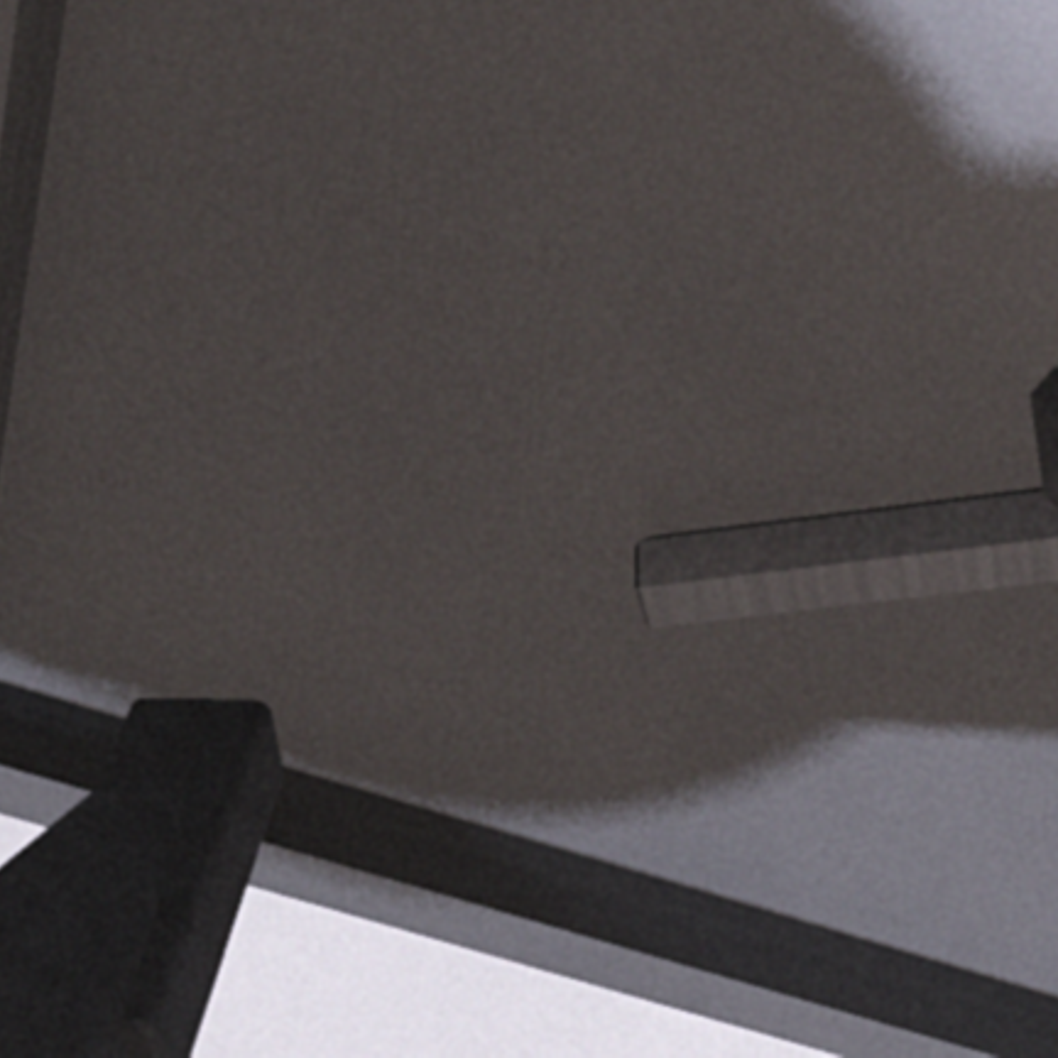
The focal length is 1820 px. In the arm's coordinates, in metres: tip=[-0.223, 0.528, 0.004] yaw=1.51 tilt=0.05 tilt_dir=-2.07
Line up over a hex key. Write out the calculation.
Hex key: pixel (941, 537)
Spot straight below the gripper: (792, 606)
Offset right in the image ≈ 0.010 m
Offset up in the image ≈ 0.011 m
Image right, in the arm's axes = (cos(yaw), sin(yaw)) = (cos(1.51), sin(1.51)) = (0.061, 0.998)
Image up, in the arm's axes = (-sin(yaw), cos(yaw)) = (-0.998, 0.061)
Move = offset right × image right + offset up × image up = 0.010 × (0.061, 0.998) + 0.011 × (-0.998, 0.061) = (-0.010, 0.011) m
Goal = tip + move = (-0.223, 0.528) + (-0.010, 0.011) = (-0.233, 0.539) m
Distance to move = √((-0.010)² + 0.011²) = 0.015 m
Lined up already (within 0.02 m)? 0.015 < 0.02, so yes
